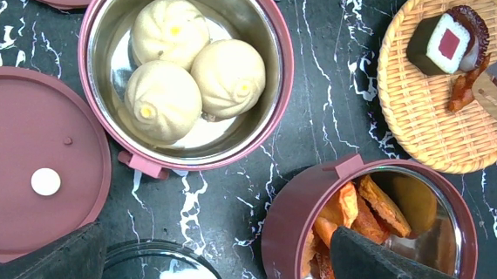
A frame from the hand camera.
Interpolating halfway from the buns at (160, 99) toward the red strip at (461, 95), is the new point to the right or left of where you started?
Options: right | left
right
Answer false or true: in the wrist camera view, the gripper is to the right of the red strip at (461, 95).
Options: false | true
false
